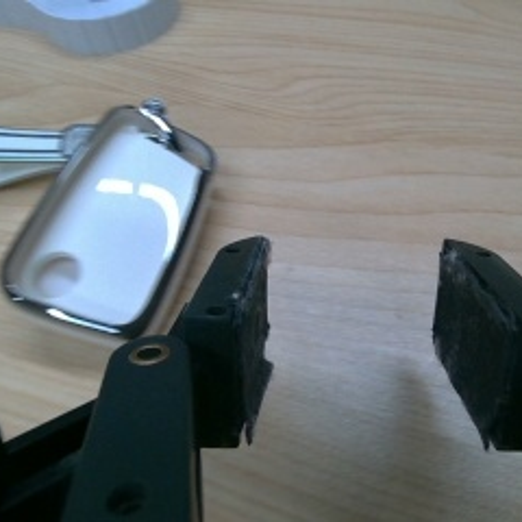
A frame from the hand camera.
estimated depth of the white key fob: 122 mm.
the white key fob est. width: 43 mm.
